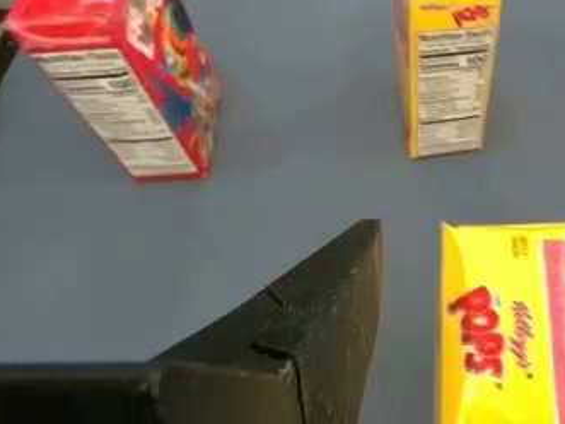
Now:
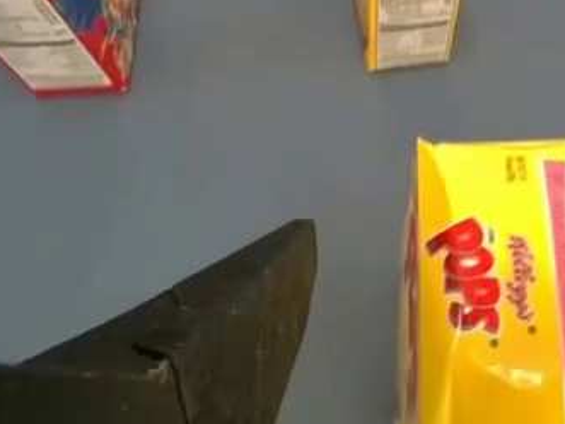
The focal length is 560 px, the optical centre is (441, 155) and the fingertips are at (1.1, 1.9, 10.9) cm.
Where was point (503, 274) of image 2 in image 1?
[506, 331]
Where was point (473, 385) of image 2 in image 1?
[482, 419]
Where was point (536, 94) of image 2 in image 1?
[558, 177]
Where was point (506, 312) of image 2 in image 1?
[509, 361]
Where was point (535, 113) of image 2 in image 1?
[556, 194]
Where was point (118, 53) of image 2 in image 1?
[202, 145]
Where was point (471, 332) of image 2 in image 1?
[481, 376]
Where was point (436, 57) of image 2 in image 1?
[469, 145]
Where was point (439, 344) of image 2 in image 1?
[456, 386]
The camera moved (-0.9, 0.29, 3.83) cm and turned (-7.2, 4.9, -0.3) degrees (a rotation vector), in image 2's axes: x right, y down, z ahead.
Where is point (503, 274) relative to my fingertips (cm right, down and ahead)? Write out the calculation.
In image 1: (506, 331)
Lens distortion: small
Corrected for the turn = (506, 331) rotated by (7.2, -4.9, 0.3) degrees = (456, 256)
Parallax in x = 456 - 503 = -47 px
Pixels from centre = 456 - 441 = 15 px
Depth = (focal length * move right - pixels from centre * move ahead) / parallax = (560 * (-0.9) - 15 * 3.83) / (-47) = (-504 - 57.45) / (-47) = -561.45 / (-47) = 11.9 cm
Right of the camera = (x - centre x) * depth / focal length = (503 - 441) * 11.9 / 560 = 1.3 cm
Down from the camera = (y - centre y) * depth / focal length = (274 - 155) * 11.9 / 560 = 2.5 cm
Offset = (right, down, depth) - fingertips = (1.3, 2.5, 11.9) - (1.1, 1.9, 10.9) = (0.2, 0.6, 1.0) cm
Between the fingers? maybe
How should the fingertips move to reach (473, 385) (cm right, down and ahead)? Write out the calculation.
In image 1: (482, 419)
Lens distortion: small
Corrected for the turn = (482, 419) rotated by (7.2, -4.9, 0.3) degrees = (432, 337)
Parallax in y = 337 - 385 = -48 px
Pixels from centre = 337 - 155 = 182 px
Depth = (focal length * move down - pixels from centre * move ahead) / parallax = (560 * 0.29 - 182 * 3.83) / (-48) = (162.4 - 697.06) / (-48) = -534.66 / (-48) = 11.1 cm
Right of the camera = (x - centre x) * depth / focal length = (473 - 441) * 11.1 / 560 = 0.6 cm
Down from the camera = (y - centre y) * depth / focal length = (385 - 155) * 11.1 / 560 = 4.6 cm
Offset = (right, down, depth) - fingertips = (0.6, 4.6, 11.1) - (1.1, 1.9, 10.9) = (-0.5, 2.7, 0.2) cm
Between the fingers? no
